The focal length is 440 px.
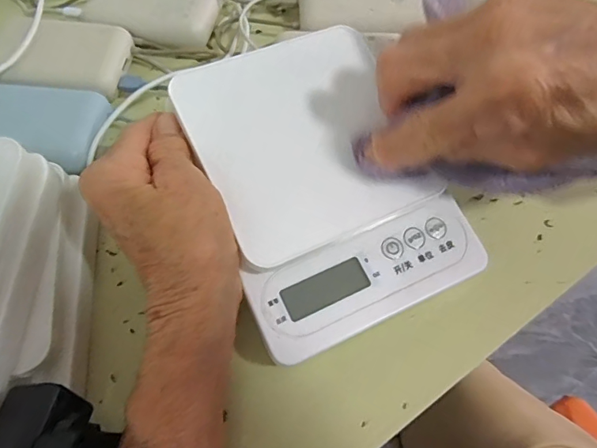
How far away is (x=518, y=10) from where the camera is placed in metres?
0.180

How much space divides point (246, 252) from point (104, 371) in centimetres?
10.9

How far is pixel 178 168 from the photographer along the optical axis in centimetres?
21.6

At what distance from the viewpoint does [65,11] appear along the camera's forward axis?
36.4 centimetres

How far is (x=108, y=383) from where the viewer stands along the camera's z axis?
0.239 m

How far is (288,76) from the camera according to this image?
26.1 cm

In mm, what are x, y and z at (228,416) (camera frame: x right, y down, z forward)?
(-37, 100, 230)

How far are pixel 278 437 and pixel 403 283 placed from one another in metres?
0.104

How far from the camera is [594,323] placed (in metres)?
1.015

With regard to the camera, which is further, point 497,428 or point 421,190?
point 497,428

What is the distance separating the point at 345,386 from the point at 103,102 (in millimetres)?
250

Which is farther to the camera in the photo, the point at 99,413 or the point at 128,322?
the point at 128,322

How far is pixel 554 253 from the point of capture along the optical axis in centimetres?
27.3

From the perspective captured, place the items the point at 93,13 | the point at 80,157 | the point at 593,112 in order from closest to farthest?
the point at 593,112, the point at 80,157, the point at 93,13

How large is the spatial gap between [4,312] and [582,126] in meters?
0.265

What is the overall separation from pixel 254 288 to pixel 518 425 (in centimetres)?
37.1

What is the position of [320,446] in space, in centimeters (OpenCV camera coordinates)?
(1.1, 11.3, 22.5)

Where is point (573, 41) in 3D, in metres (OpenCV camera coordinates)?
(0.107, -0.071, 0.173)

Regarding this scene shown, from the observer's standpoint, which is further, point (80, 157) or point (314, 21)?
point (314, 21)

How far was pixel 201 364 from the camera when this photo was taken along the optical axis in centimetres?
19.4

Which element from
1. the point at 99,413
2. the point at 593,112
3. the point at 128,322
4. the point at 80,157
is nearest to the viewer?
the point at 593,112

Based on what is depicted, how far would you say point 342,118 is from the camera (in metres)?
0.254
